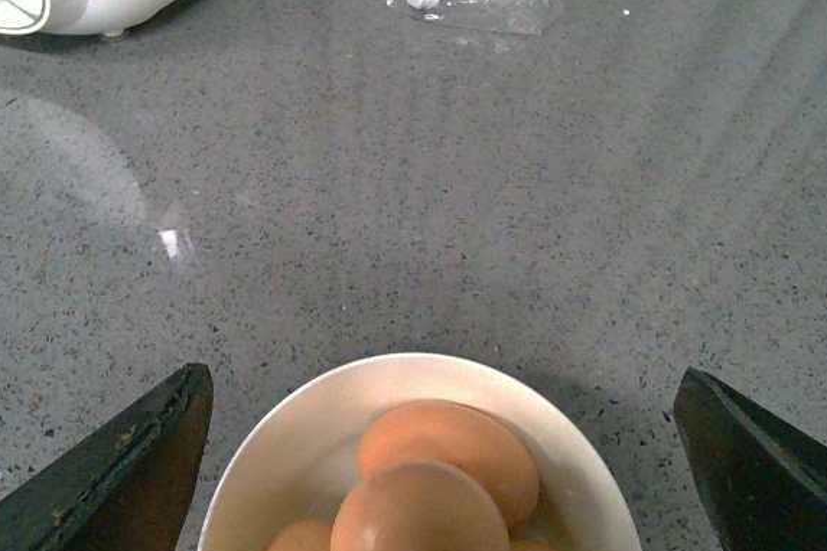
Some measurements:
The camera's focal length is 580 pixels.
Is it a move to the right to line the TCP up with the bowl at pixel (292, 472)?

no

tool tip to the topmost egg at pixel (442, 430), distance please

7.7 centimetres

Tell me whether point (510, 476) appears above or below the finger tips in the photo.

below

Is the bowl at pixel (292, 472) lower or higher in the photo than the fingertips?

lower

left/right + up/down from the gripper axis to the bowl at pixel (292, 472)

3.7 centimetres left and 7.4 centimetres down

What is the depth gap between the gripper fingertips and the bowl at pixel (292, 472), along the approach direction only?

4.2 centimetres

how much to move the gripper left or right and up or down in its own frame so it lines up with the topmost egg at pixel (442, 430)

0.8 centimetres right and 6.1 centimetres down

